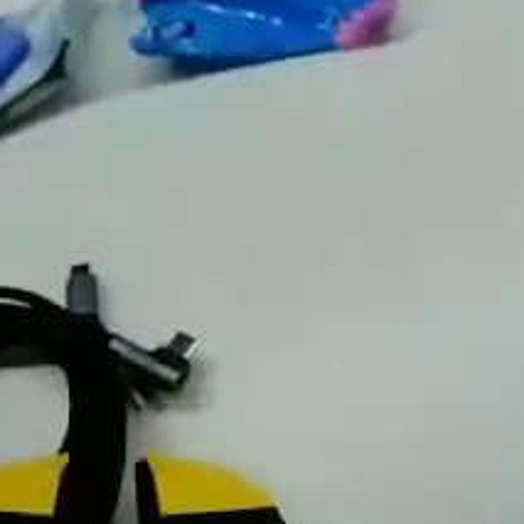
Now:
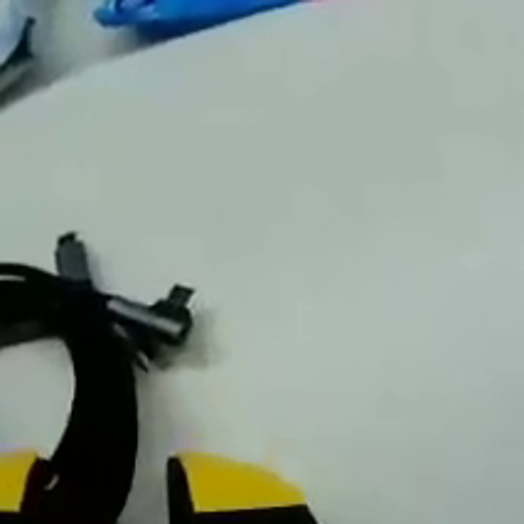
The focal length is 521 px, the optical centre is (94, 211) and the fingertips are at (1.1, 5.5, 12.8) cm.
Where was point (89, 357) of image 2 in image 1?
[85, 389]
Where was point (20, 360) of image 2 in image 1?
[18, 383]
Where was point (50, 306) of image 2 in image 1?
[53, 333]
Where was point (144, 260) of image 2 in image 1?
[152, 298]
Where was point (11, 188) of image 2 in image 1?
[34, 206]
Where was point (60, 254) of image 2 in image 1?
[71, 284]
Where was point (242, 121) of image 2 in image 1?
[265, 168]
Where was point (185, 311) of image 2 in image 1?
[184, 360]
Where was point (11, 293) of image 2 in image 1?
[15, 318]
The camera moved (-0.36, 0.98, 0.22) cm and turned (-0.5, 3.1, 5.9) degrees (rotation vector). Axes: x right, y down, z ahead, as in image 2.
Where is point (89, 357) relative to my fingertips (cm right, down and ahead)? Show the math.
In image 1: (85, 389)
Lens distortion: too large to triangulate
Depth ≈ 14.1 cm
Right of the camera ≈ -0.1 cm
Down from the camera ≈ 4.1 cm
Offset = (right, down, depth) - fingertips = (-0.1, 4.1, 14.1) - (1.1, 5.5, 12.8) = (-1.2, -1.4, 1.3) cm
Would the fingertips close on that exact spot? maybe
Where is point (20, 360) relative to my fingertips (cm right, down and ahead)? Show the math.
In image 1: (18, 383)
Lens distortion: too large to triangulate
Depth ≈ 16.7 cm
Right of the camera ≈ -2.4 cm
Down from the camera ≈ 5.0 cm
Offset = (right, down, depth) - fingertips = (-2.4, 5.0, 16.7) - (1.1, 5.5, 12.8) = (-3.5, -0.5, 3.9) cm
Would the fingertips close on that exact spot? no
